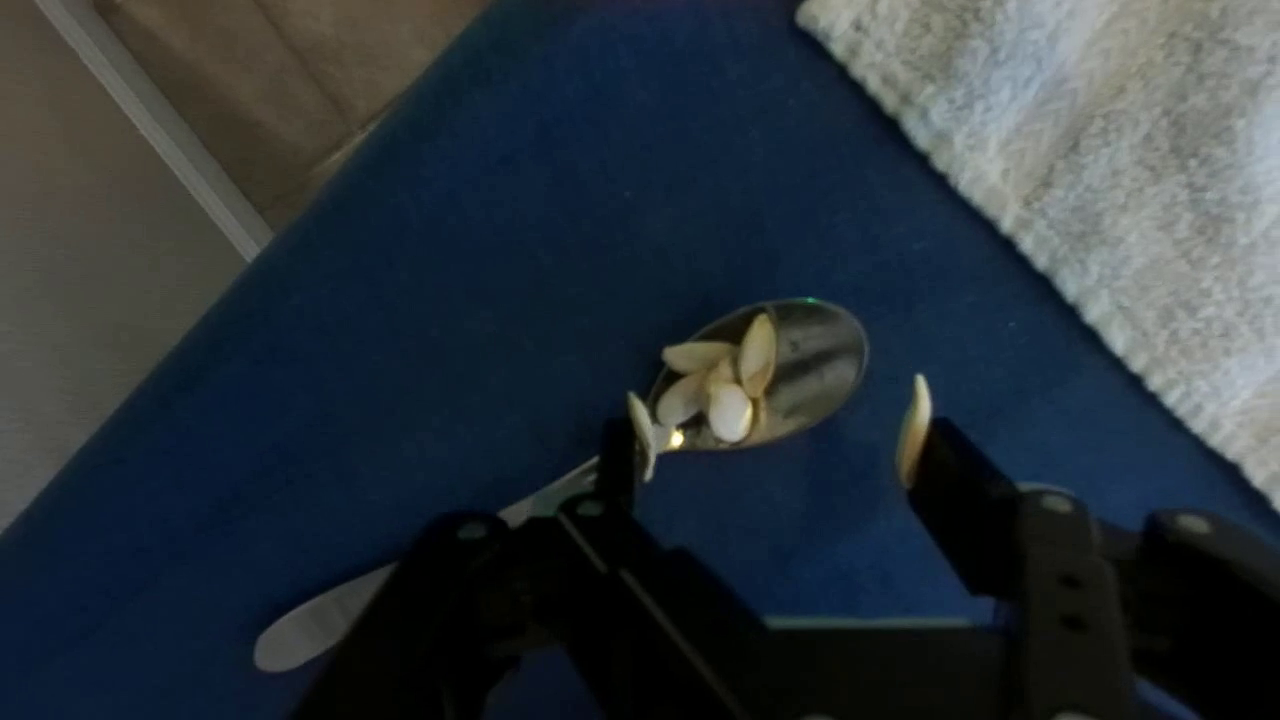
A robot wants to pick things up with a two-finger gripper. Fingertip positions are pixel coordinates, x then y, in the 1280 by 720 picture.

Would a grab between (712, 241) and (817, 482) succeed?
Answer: Yes

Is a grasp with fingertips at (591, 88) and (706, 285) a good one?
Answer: No

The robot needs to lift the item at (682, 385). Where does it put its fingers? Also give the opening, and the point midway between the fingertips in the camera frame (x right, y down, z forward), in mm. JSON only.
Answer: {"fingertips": [[685, 254], [820, 481]], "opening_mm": 66, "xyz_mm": [27, 2, 178]}

